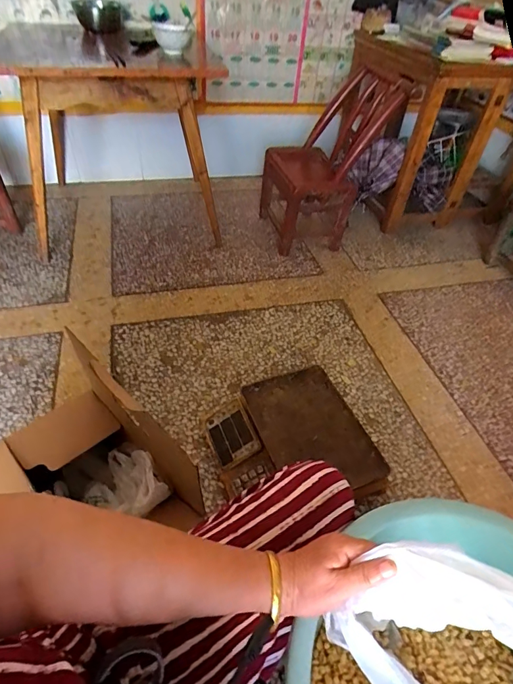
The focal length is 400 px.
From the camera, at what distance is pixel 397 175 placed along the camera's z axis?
1770 millimetres

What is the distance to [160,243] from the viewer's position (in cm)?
171.4

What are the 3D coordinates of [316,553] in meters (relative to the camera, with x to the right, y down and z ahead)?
(0.054, 0.191, 0.360)

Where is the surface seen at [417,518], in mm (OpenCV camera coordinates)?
(188, 206, 466)

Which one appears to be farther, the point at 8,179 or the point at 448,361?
the point at 8,179

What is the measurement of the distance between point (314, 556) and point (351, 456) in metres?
0.577

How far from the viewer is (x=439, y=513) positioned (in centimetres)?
47.2

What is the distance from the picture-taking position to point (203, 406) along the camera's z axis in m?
1.129

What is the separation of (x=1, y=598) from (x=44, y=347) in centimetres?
113.0

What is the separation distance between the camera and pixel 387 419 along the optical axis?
1126mm

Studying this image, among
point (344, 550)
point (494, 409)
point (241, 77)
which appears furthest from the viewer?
point (241, 77)

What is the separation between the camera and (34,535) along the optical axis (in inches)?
11.08

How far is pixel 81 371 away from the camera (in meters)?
1.222

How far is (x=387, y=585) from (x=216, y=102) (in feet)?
6.290

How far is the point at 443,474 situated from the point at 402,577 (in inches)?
30.79

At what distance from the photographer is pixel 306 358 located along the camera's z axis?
1.287 metres

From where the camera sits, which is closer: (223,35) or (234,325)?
(234,325)

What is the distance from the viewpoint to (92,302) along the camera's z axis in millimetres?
1476

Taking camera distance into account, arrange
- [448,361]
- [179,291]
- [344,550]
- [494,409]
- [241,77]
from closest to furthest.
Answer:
1. [344,550]
2. [494,409]
3. [448,361]
4. [179,291]
5. [241,77]

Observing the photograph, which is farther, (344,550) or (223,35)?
(223,35)

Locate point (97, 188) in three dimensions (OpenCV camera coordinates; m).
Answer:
(-0.827, -0.800, 2.080)

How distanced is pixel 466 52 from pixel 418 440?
1236mm
